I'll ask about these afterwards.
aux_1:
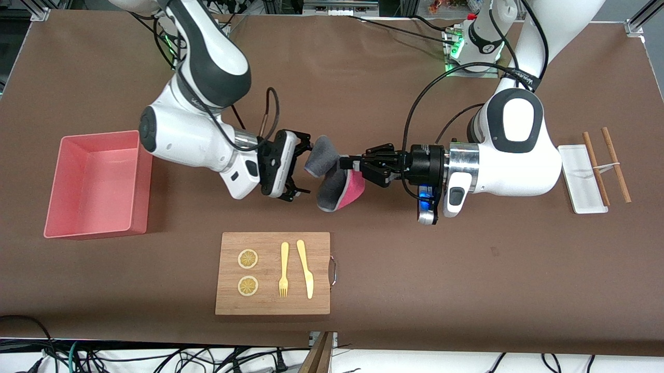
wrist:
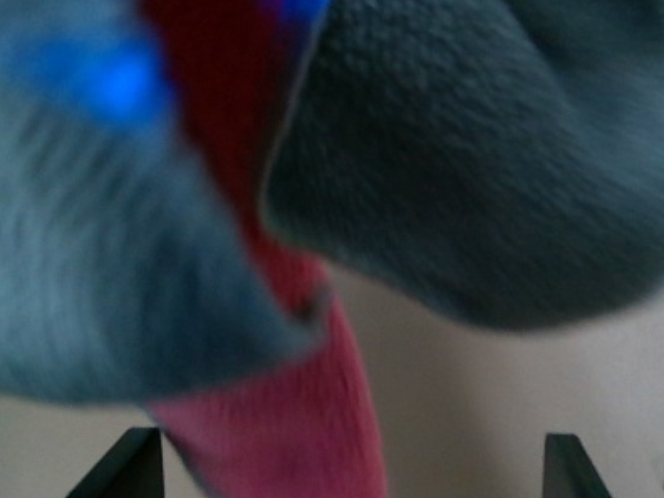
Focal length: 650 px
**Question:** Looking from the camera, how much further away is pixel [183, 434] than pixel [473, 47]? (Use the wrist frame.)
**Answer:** 3.8 cm

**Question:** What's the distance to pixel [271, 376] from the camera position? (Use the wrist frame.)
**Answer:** 14.6 cm

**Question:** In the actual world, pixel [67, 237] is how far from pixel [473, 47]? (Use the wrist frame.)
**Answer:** 7.9 cm

